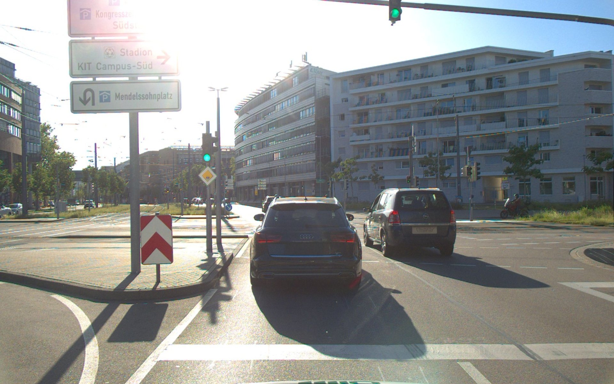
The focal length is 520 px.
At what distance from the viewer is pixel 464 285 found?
27.9ft

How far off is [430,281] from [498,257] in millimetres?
3879

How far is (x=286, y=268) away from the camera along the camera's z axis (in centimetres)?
748

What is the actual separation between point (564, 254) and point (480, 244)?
9.25ft

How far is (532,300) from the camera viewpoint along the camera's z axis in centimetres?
752

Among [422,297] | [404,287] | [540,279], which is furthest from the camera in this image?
[540,279]

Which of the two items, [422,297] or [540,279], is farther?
[540,279]

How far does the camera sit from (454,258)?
39.7 ft

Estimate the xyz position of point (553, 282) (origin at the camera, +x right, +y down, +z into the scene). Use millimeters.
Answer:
(4173, 1533, 8917)

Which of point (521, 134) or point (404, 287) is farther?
point (521, 134)

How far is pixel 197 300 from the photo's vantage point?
7.58 m

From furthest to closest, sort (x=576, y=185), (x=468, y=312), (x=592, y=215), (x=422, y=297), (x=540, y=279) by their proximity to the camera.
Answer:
(x=576, y=185)
(x=592, y=215)
(x=540, y=279)
(x=422, y=297)
(x=468, y=312)

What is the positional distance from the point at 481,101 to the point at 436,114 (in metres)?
6.72

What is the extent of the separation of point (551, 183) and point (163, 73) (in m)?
70.0

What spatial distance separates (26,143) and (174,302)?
49317 mm

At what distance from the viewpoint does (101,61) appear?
30.6 feet

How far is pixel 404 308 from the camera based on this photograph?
6.89 metres

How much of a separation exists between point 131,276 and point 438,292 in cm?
505

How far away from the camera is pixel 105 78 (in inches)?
378

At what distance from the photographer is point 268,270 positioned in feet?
24.5

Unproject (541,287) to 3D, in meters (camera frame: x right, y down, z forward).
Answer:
(3.75, 1.53, 8.43)

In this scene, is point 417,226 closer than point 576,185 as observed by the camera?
Yes

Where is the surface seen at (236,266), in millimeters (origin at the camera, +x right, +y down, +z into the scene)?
(-1617, 1580, 11046)
